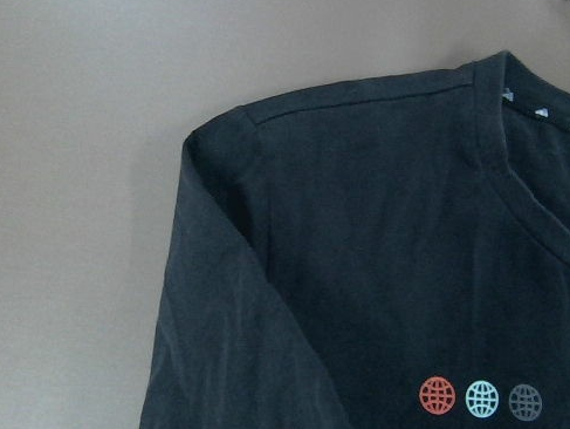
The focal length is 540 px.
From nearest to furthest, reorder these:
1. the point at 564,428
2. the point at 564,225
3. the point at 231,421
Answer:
1. the point at 231,421
2. the point at 564,428
3. the point at 564,225

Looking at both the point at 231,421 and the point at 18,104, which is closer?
the point at 231,421

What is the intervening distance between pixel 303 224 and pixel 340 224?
19 mm

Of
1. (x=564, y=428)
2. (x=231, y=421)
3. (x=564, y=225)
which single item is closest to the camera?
(x=231, y=421)

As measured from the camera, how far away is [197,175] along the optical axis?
0.262 m

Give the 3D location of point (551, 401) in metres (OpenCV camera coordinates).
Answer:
(0.133, 0.093, 0.261)

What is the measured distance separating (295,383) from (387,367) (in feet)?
0.176

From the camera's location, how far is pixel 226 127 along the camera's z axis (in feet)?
0.911

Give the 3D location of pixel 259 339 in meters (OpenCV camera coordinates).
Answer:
(-0.011, 0.054, 0.236)

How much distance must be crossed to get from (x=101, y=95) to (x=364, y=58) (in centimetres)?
13.8

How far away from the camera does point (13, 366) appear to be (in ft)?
0.809

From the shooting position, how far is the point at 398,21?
30.4 centimetres

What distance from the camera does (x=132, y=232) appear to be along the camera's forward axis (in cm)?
26.5

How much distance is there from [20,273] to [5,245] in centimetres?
1.5

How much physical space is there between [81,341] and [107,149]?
0.303 feet

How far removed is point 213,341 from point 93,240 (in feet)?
0.252

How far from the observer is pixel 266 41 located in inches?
11.57

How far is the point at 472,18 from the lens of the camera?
308 mm

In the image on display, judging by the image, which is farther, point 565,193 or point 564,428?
point 565,193

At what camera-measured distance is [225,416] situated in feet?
0.751

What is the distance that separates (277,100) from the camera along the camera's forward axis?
28.6 cm

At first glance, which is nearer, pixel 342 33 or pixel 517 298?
pixel 517 298

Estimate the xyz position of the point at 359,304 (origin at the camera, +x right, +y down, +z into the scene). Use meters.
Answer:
(0.037, 0.044, 0.266)
